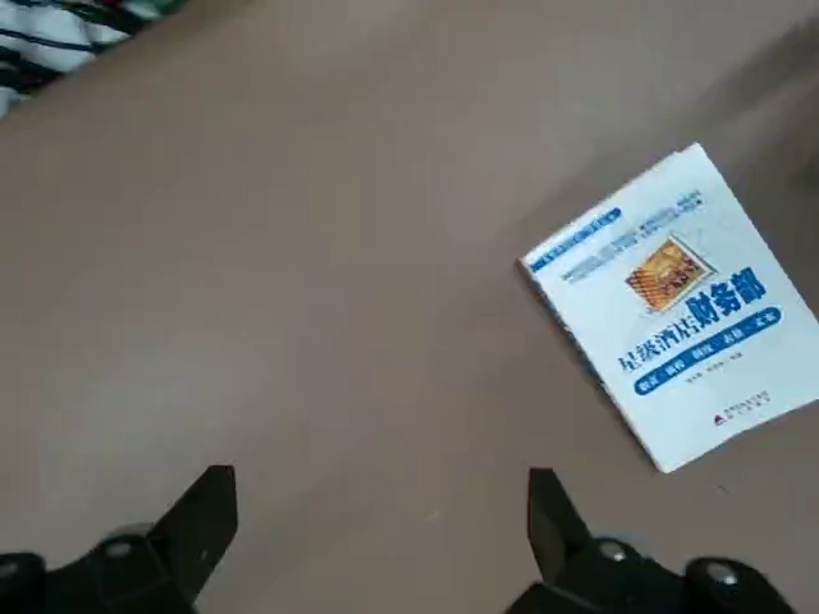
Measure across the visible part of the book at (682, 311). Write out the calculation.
Real span ≈ 24.0 cm
Edge pixels: (607, 199), (757, 424)
Span in pixels = √((757 − 607)² + (424 − 199)²) = 270 px
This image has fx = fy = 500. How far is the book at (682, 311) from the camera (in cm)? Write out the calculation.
Distance = focal length × real span / span in pixels = 500 × 24.0 / 270 = 44.4 cm
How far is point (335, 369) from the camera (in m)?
0.455
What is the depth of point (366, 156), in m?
0.448
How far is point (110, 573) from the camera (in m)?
0.089
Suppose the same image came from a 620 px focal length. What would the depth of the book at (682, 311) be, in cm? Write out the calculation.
Distance = focal length × real span / span in pixels = 620 × 24.0 / 270 = 55.1 cm
